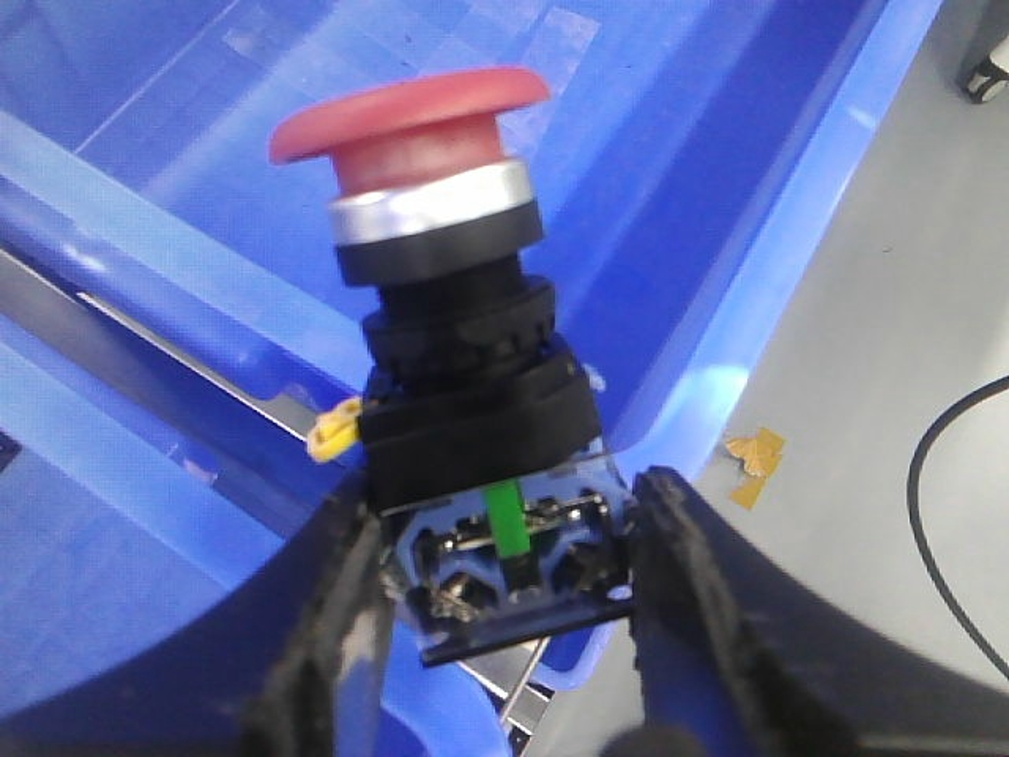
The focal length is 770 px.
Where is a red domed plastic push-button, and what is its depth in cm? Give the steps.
Pixel: (421, 130)
Edges: (400, 83), (423, 181)
Span in pixels = sqrt((423 - 400)^2 + (181 - 83)^2) = 101 px
Physical span ≈ 1.2 cm
Distance from the camera = focal length * physical span / span in pixels = 770 * 1.2 / 101 = 9.1 cm
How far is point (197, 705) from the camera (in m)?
0.061
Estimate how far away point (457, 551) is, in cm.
11.0
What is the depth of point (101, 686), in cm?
6.4
